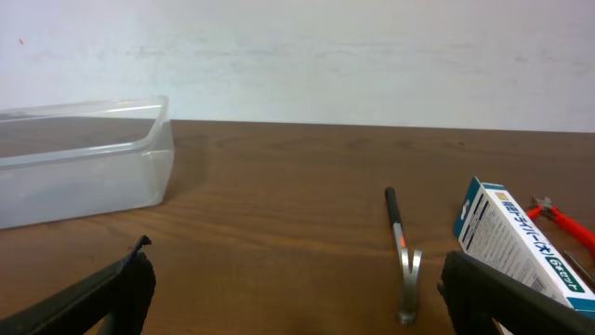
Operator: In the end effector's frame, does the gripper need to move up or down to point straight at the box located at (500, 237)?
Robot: down
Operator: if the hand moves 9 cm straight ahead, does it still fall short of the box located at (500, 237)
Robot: yes
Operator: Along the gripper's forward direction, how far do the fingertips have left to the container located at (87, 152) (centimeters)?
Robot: 22.8 cm
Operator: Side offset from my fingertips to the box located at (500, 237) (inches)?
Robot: right: 6.9 in
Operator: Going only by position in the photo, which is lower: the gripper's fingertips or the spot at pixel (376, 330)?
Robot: the spot at pixel (376, 330)
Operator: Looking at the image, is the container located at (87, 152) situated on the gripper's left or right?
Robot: left
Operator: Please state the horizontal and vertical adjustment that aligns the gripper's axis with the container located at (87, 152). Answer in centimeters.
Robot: left: 22.6 cm; down: 5.0 cm
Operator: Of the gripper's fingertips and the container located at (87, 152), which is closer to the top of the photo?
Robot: the container located at (87, 152)
